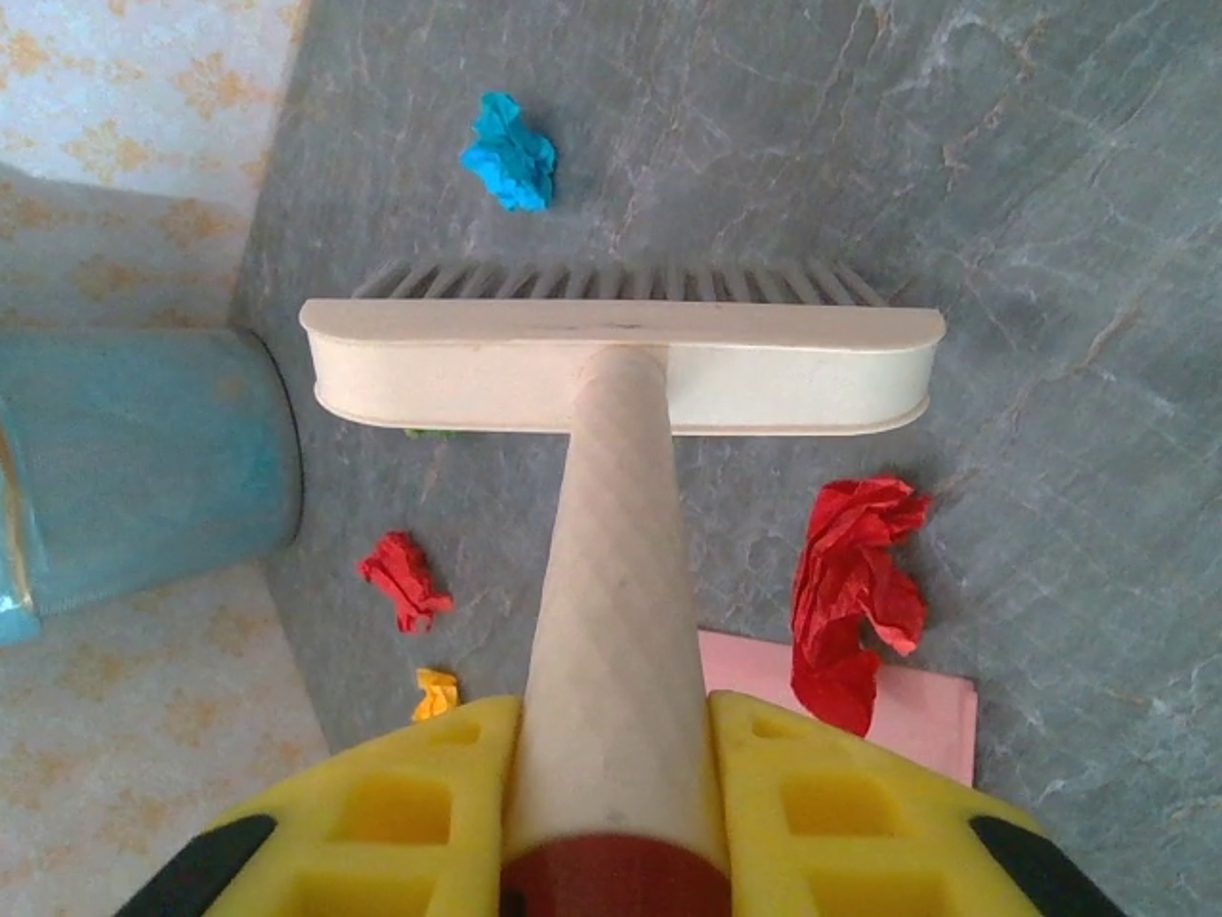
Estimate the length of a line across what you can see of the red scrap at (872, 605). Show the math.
Real size: about 4.2 cm
Edges: (795, 601), (925, 608)
Apparent size = sqrt((925 - 795)^2 + (608 - 601)^2) = 130 px
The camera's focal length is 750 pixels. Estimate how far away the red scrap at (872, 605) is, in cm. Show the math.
Distance = focal length * real size / apparent size = 750 * 4.2 / 130 = 24.2 cm
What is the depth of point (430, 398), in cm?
17.7
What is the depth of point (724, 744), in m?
0.079
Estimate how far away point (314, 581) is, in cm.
66.8
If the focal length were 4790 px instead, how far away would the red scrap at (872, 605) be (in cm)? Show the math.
Distance = focal length * real size / apparent size = 4790 * 4.2 / 130 = 154.8 cm
